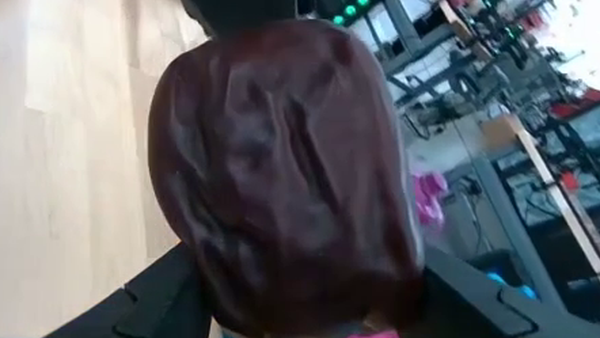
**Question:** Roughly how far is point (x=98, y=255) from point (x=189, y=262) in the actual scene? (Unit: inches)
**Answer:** 10.1

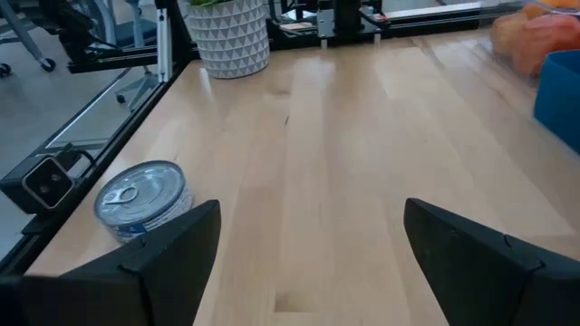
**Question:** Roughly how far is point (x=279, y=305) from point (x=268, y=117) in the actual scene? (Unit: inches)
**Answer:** 10.4

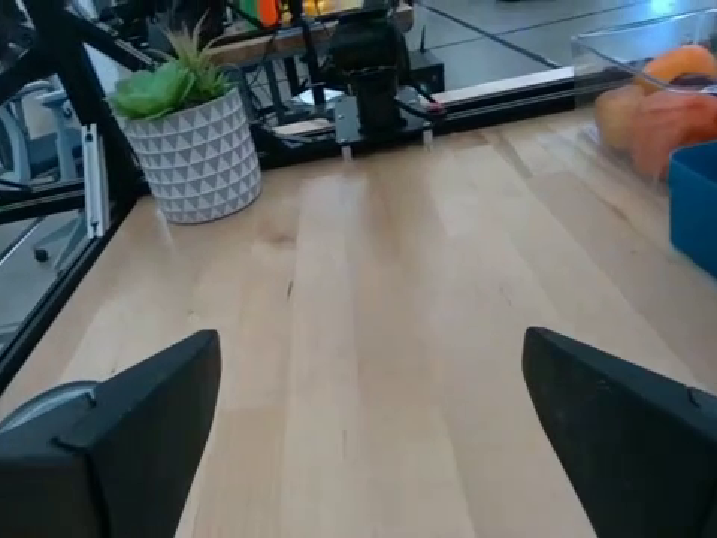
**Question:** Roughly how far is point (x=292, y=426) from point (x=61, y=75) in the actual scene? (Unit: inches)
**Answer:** 20.9

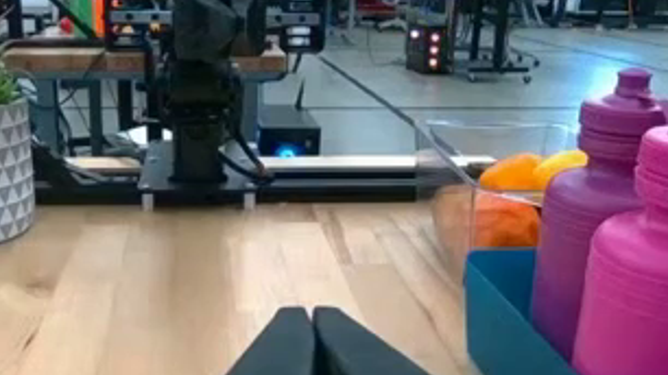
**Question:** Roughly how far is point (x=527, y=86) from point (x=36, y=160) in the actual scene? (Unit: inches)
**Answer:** 207.0

